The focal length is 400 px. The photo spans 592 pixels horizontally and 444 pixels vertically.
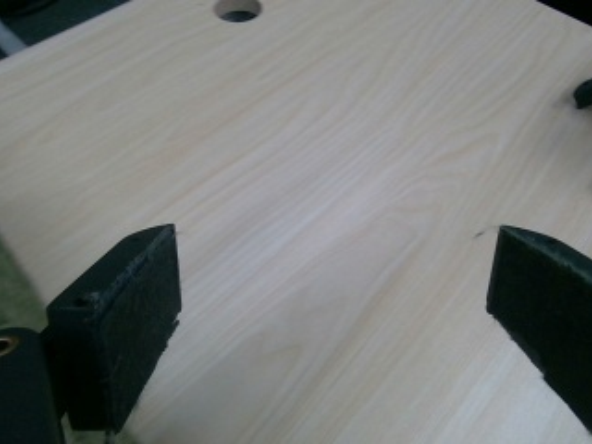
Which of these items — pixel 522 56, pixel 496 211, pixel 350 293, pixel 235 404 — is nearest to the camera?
pixel 235 404

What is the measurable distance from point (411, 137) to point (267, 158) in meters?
0.119

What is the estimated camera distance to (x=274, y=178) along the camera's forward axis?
0.302 metres

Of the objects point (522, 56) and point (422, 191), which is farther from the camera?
point (522, 56)

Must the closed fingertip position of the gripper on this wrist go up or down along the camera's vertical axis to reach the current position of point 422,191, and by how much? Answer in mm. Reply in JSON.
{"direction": "up", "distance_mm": 30}

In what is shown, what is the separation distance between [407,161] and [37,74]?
32.6 cm

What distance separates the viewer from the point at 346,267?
0.266 m

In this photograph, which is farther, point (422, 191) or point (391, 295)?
point (422, 191)

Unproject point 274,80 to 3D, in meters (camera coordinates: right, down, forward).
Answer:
(-0.019, -0.125, 0.356)

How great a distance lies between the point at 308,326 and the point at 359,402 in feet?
0.169

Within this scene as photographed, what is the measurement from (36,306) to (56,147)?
139mm

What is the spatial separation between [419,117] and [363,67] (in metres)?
0.075

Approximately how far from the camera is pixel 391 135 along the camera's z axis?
1.074 feet

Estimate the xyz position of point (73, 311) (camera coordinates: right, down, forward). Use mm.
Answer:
(-35, 14, 63)

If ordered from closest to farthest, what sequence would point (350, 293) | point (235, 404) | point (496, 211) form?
point (235, 404)
point (350, 293)
point (496, 211)

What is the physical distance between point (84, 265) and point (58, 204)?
56 mm

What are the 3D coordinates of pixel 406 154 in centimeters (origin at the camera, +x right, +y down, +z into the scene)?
(8.7, -5.4, 31.8)

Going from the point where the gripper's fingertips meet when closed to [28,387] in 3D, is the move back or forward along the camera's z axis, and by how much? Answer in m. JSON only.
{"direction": "back", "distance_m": 0.060}

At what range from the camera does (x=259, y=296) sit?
0.254 metres

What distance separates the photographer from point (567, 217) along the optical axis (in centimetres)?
29.3

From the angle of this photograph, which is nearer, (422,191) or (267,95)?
(422,191)

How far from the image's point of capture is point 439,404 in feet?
0.740

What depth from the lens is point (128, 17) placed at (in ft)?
1.302

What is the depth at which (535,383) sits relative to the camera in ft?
0.763

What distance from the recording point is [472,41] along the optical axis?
0.396 metres

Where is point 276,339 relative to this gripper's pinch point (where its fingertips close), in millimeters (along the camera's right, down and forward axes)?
(-22, 63, 127)

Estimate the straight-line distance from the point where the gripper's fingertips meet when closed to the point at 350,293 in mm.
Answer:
150
